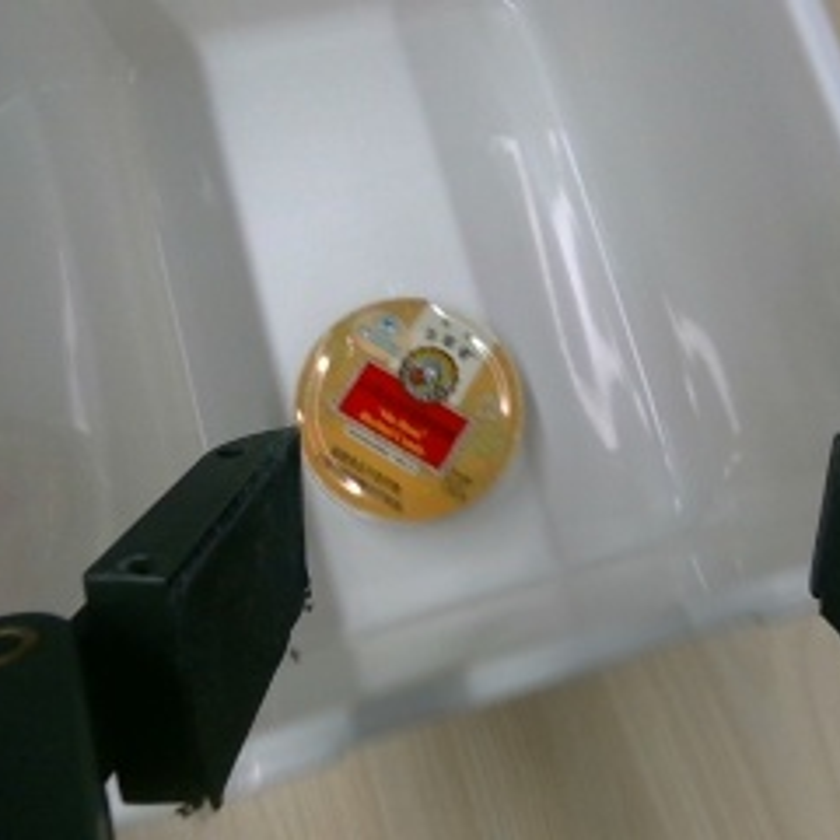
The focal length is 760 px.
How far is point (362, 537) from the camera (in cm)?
25.5
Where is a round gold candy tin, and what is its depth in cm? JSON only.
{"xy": [411, 390], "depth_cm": 24.3}
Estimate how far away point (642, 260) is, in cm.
26.6
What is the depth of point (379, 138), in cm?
28.3
